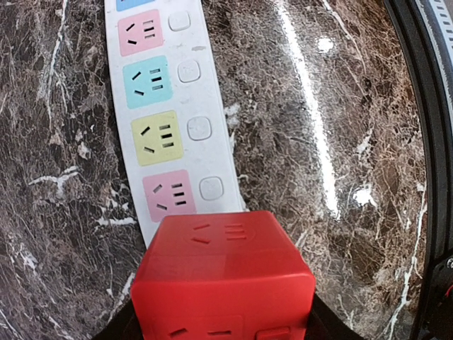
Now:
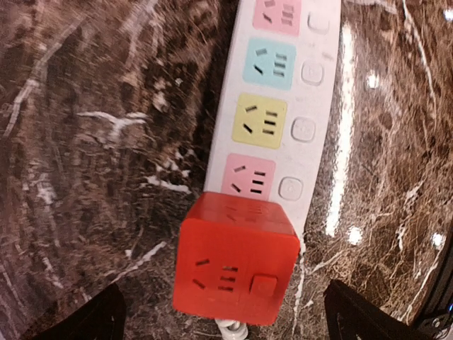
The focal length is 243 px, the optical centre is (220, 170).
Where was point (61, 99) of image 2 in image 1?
[12, 175]
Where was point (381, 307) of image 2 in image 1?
[379, 270]
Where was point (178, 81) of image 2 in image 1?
[91, 127]
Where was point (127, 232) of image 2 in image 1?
[101, 273]
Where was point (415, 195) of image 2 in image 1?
[369, 146]
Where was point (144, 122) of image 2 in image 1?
[77, 173]
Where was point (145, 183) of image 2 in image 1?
[98, 226]
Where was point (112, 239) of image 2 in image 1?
[92, 284]
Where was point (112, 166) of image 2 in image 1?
[68, 219]
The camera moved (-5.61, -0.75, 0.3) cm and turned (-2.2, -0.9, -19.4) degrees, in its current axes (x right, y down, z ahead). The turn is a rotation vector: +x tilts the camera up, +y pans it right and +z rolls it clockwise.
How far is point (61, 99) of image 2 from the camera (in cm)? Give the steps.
Same point in image 1: (12, 175)
Lens distortion: too large to triangulate
Depth ≈ 19.7 cm
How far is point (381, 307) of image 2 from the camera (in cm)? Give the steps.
Same point in image 1: (379, 270)
Lens distortion: too large to triangulate
Depth ≈ 21.0 cm
